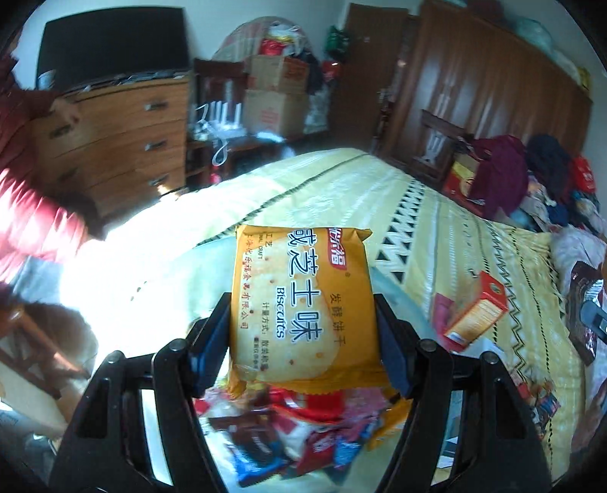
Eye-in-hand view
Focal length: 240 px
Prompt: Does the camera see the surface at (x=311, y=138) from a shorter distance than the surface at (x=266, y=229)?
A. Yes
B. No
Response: B

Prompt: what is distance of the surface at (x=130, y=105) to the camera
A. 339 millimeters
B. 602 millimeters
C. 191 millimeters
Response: B

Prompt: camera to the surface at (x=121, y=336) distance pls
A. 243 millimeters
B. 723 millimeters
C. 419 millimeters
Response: A

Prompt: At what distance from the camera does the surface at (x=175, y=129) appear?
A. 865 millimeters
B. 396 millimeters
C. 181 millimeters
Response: A

